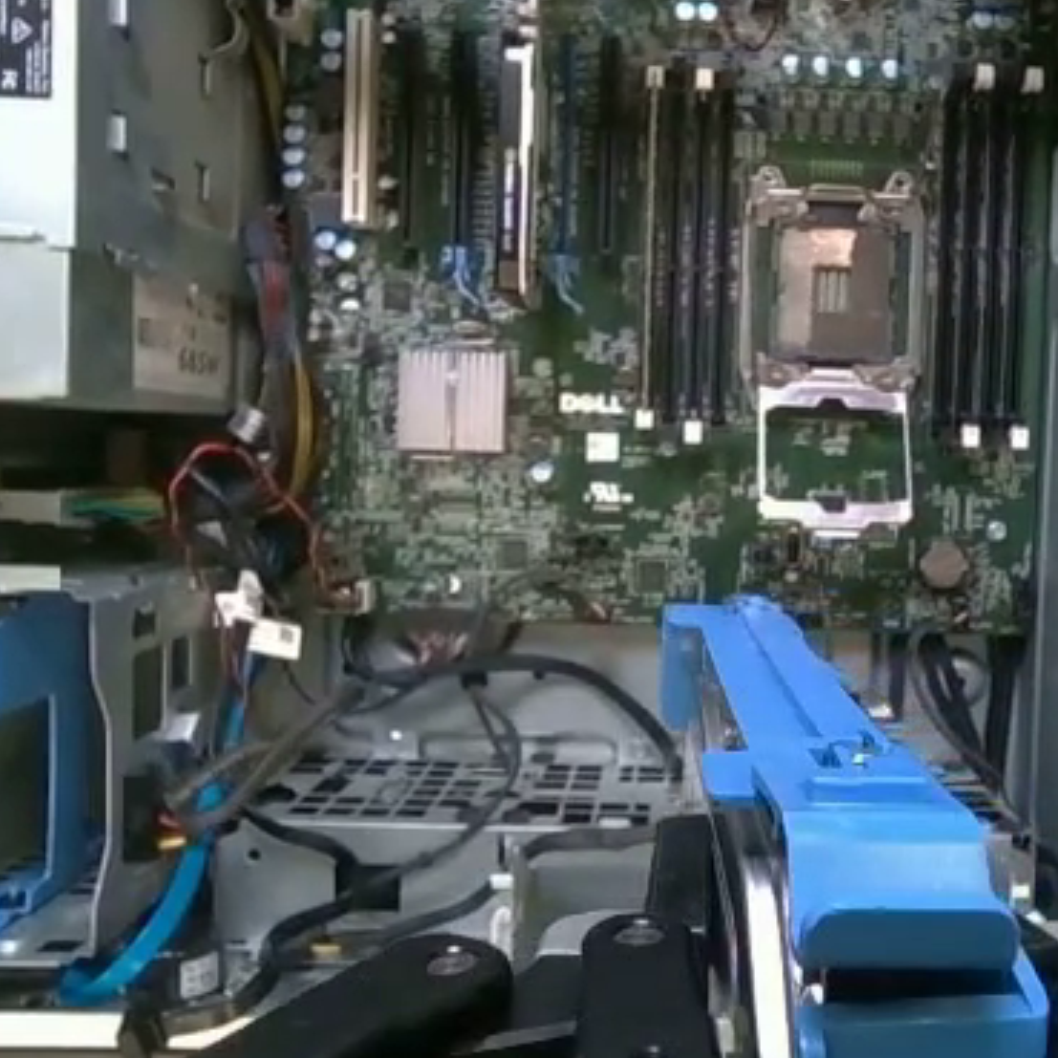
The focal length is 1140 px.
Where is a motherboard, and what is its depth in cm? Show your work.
Location: (675, 256)
Edge pixels: (309, 268), (1040, 278)
Apparent size = sqrt((1040 - 309)^2 + (278 - 268)^2) = 731 px
True size ≈ 31.1 cm
Depth = focal length * true size / apparent size = 1140 * 31.1 / 731 = 48.5 cm
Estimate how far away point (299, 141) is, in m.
0.472
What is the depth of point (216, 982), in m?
0.363
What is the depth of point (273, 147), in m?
0.476
